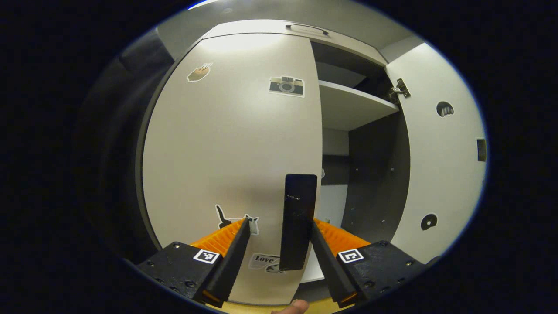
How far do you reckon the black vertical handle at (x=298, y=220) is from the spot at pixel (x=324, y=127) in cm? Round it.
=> about 43 centimeters
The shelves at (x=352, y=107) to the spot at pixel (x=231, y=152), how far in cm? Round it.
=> about 31 centimeters
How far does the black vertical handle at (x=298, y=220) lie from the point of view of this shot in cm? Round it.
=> about 13 centimeters
